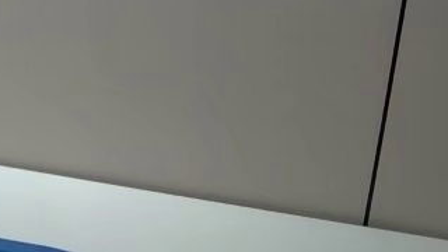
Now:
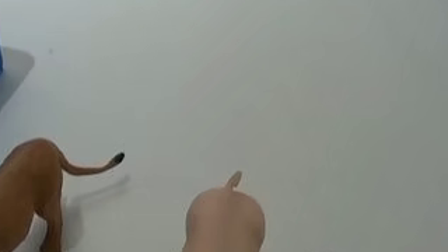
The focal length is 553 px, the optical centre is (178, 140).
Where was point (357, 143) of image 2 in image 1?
out of view
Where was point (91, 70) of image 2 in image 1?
out of view
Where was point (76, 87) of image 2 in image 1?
out of view
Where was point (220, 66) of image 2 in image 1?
out of view
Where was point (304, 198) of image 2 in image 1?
out of view
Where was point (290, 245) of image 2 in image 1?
out of view
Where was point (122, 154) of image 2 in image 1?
out of view
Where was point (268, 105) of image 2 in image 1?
out of view
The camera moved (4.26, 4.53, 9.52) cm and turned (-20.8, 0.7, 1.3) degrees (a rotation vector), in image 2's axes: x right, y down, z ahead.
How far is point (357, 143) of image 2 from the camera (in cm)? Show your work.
Same point in image 1: out of view, so can't triangulate
Depth ≈ 28.8 cm
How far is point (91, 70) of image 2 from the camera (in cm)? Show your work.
Same point in image 1: out of view, so can't triangulate
Depth ≈ 33.4 cm
